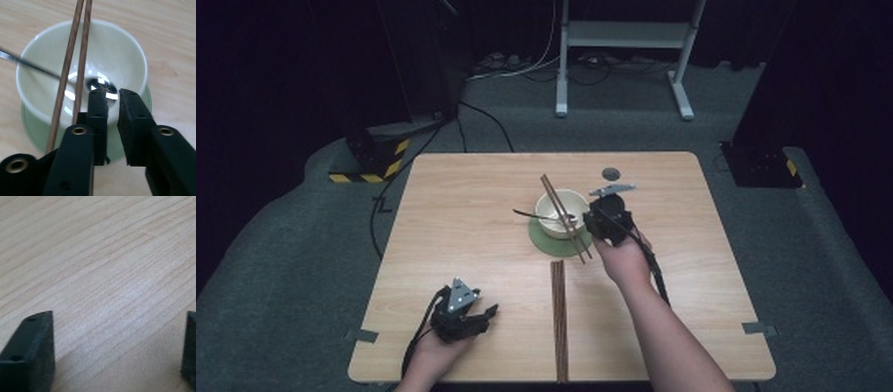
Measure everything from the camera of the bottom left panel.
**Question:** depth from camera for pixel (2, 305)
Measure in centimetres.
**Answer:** approximately 15.0 cm

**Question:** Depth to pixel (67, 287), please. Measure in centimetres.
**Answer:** approximately 17.1 cm

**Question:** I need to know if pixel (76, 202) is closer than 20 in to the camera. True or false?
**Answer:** true

